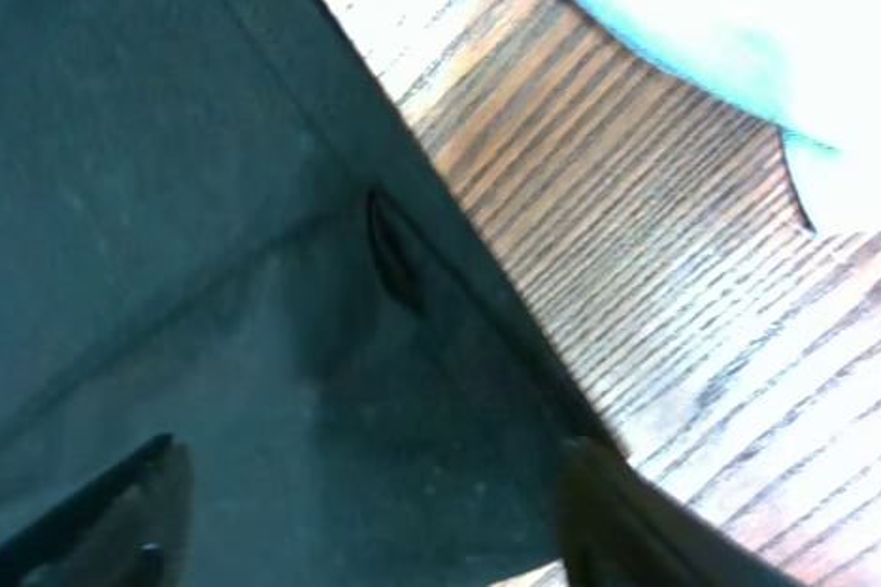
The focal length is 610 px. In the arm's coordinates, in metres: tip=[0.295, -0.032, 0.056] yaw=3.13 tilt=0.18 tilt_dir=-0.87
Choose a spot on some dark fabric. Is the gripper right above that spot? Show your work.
Dark fabric: pixel (93, 140)
Where the gripper would land: (401, 310)
Gap right in the picture: about -0.079 m
Gap up in the picture: about 0.041 m
Picture right, in the arm's axes = (cos(yaw), sin(yaw)) = (cos(3.13), sin(3.13)) = (-1.000, 0.012)
Picture up, in the arm's axes = (-sin(yaw), cos(yaw)) = (-0.012, -1.000)
Move = gap right * picture right + gap up * picture up = -0.079 * (-1.000, 0.012) + 0.041 * (-0.012, -1.000) = (0.079, -0.042) m
Target = tip + move = (0.295, -0.032) + (0.079, -0.042) = (0.374, -0.074) m
Length of the move = sqrt(0.079^2 + (-0.042)^2) = 0.089 m
Lined up (within 0.02 m)? 0.089 >= 0.02, so no
